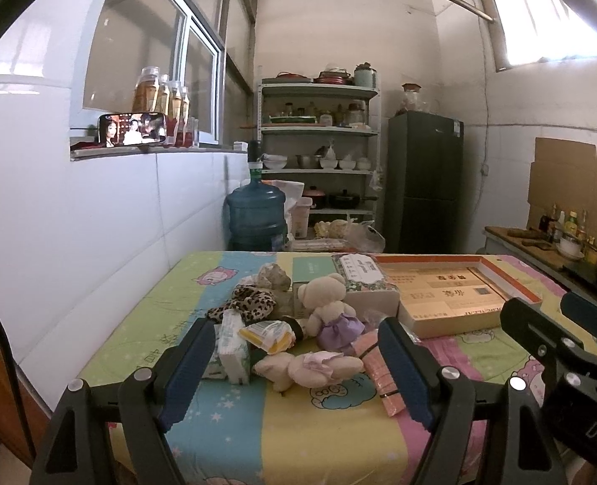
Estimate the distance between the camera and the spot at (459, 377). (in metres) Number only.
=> 0.07
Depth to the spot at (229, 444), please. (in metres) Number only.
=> 0.17
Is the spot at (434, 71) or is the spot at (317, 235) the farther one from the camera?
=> spot at (434, 71)
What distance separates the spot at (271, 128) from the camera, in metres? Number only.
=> 1.92
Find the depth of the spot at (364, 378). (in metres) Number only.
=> 0.25
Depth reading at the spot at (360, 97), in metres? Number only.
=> 2.08
